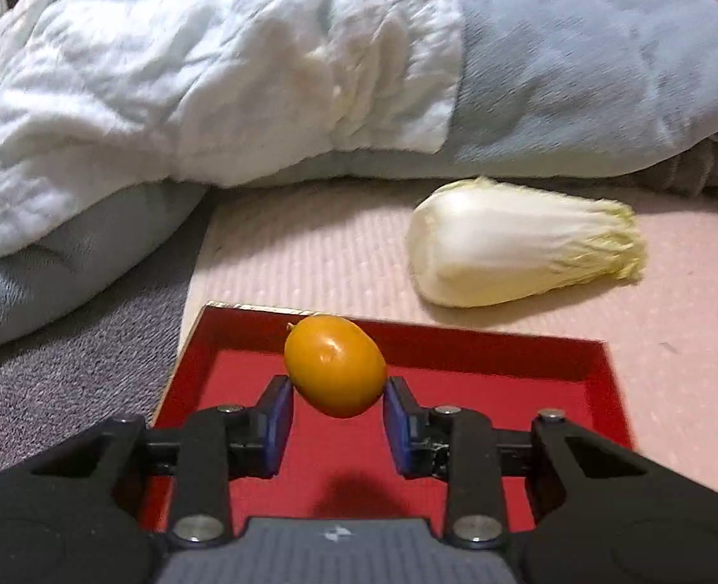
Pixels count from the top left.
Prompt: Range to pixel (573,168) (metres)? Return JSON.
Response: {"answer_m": 0.375}

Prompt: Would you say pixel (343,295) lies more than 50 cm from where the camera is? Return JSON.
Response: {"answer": false}

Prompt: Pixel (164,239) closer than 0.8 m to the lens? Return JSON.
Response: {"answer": true}

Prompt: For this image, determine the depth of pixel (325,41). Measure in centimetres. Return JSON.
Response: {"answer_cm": 30.0}

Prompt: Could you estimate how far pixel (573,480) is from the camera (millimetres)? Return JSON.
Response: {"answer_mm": 71}

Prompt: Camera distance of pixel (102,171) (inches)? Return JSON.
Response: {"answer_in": 10.4}

